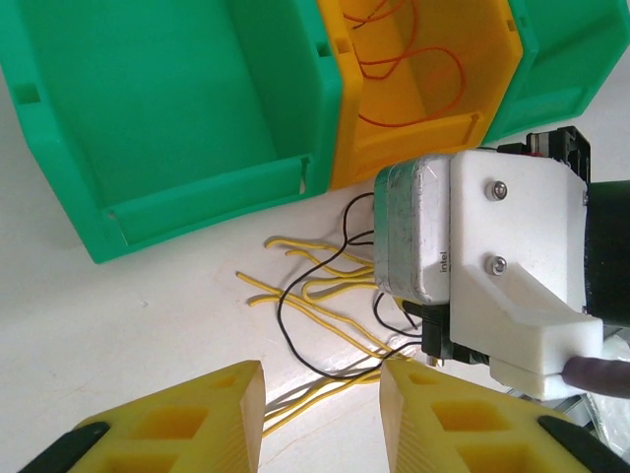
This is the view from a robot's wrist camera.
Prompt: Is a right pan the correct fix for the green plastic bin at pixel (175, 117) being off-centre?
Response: no

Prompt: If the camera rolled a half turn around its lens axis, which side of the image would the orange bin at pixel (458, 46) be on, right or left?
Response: left

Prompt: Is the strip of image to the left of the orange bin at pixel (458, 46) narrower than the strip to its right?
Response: no

